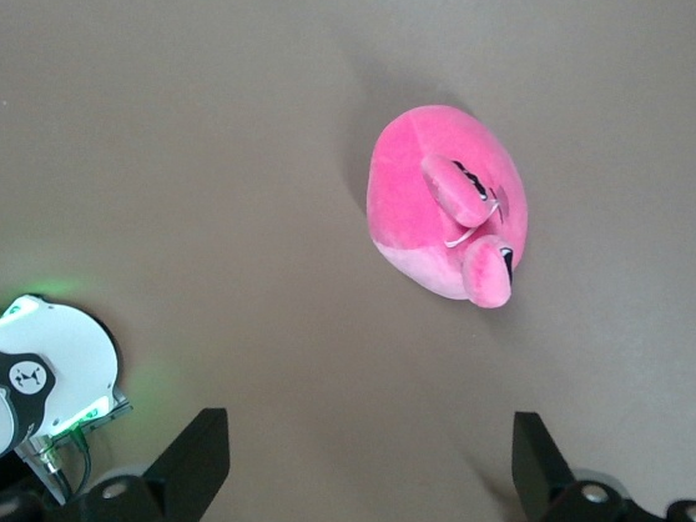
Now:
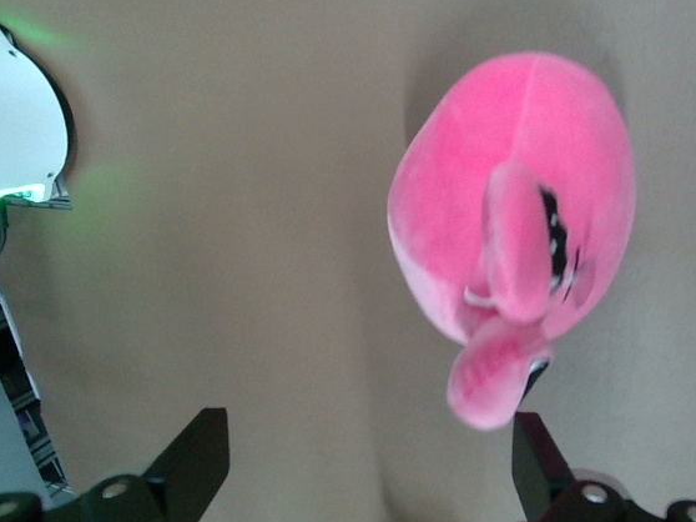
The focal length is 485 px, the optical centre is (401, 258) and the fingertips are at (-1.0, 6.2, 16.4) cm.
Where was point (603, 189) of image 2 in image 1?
[484, 152]
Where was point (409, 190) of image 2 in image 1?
[382, 215]
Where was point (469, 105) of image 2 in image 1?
[389, 152]
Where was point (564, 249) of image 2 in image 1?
[479, 183]
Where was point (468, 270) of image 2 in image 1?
[439, 229]
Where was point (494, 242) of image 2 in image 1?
[441, 187]
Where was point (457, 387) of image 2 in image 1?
[471, 286]
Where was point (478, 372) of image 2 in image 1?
[477, 269]
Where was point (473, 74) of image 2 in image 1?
[380, 138]
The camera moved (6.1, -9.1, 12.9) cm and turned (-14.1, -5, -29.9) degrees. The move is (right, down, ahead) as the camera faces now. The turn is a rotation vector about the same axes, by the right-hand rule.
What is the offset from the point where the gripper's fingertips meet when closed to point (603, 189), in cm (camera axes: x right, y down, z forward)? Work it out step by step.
Match in image 1: (484, 152)
Lens distortion: small
Without the rotation = (484, 152) rotated by (14.1, 5, 29.9) degrees = (614, 94)
Shift in y = 94 - 189 = -95 px
Pixels from centre = 94 - 258 = -164 px
Depth = (focal length × move down - pixels from centre × move ahead) / shift = (485 × (-9.1) - (-164) × 12.9) / (-95) = (-4413.5 - (-2115.6)) / (-95) = -2297.9 / (-95) = 24.2 cm
Right of the camera = (x - centre x) × depth / focal length = (603 - 401) × 24.2 / 485 = 10.1 cm
Down from the camera = (y - centre y) × depth / focal length = (189 - 258) × 24.2 / 485 = -3.4 cm
From the fingertips = (right, down, depth) - fingertips = (10.1, -3.4, 24.2) - (-1.0, 6.2, 16.4) = (11.1, -9.6, 7.8) cm
Between the fingers? no
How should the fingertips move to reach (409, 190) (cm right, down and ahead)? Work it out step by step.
Match in image 1: (382, 215)
Lens distortion: small
Without the rotation = (382, 215) rotated by (14.1, 5, 29.9) degrees = (480, 102)
Shift in y = 102 - 190 = -88 px
Pixels from centre = 102 - 258 = -156 px
Depth = (focal length × move down - pixels from centre × move ahead) / shift = (485 × (-9.1) - (-156) × 12.9) / (-88) = (-4413.5 - (-2012.4)) / (-88) = -2401.1 / (-88) = 27.3 cm
Right of the camera = (x - centre x) × depth / focal length = (409 - 401) × 27.3 / 485 = 0.5 cm
Down from the camera = (y - centre y) × depth / focal length = (190 - 258) × 27.3 / 485 = -3.8 cm
From the fingertips = (right, down, depth) - fingertips = (0.5, -3.8, 27.3) - (-1.0, 6.2, 16.4) = (1.5, -10.0, 10.9) cm
Between the fingers? no
